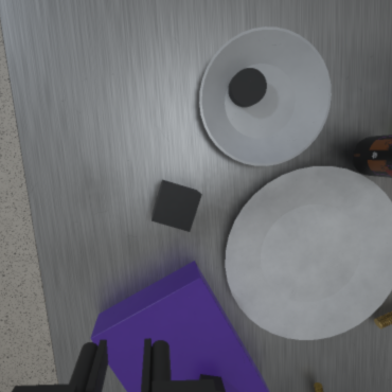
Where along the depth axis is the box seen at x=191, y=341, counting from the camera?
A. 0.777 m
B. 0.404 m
B

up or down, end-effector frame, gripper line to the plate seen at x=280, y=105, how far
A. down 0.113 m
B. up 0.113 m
B

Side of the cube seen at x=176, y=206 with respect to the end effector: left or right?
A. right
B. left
A

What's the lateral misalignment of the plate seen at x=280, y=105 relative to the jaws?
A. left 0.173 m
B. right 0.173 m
B

